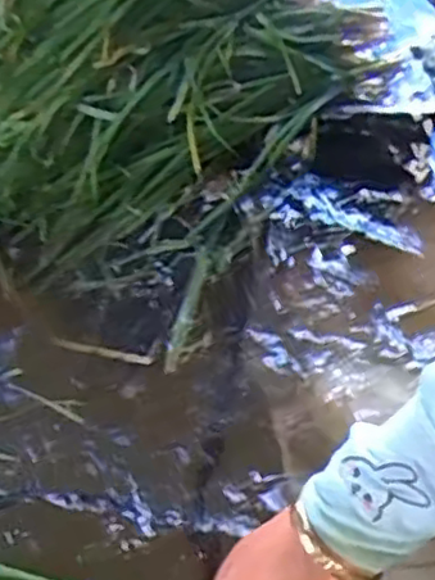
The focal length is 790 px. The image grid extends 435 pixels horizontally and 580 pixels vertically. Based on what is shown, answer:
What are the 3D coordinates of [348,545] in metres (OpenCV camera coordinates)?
(0.072, 0.141, 0.418)

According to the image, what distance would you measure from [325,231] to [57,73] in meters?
0.280

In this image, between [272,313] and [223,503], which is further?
[272,313]

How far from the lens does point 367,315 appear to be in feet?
2.051

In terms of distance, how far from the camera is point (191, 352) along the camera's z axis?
61.4 centimetres

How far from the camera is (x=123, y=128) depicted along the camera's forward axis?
731 mm

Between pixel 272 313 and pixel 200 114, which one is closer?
pixel 272 313

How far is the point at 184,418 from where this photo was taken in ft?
1.907

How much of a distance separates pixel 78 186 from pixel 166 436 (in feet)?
0.870

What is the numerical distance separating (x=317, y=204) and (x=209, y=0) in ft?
0.714

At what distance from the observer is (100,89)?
0.734 metres

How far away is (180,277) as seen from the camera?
2.185 ft

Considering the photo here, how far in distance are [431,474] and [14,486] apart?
1.008ft

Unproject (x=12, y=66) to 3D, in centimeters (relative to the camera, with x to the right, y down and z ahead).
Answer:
(-18.4, -20.2, 77.3)

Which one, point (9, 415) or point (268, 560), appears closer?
point (268, 560)

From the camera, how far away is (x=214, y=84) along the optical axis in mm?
726

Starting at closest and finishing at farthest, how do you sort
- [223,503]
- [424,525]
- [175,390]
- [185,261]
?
[424,525] → [223,503] → [175,390] → [185,261]

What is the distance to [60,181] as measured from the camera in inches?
28.84

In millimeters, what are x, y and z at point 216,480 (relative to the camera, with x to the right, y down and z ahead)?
(0, 133, 546)

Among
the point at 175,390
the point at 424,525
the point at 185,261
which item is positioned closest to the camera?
the point at 424,525

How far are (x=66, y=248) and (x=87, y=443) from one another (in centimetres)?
19.6

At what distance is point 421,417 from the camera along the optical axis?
1.292 ft

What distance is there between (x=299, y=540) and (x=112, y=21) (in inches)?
19.70
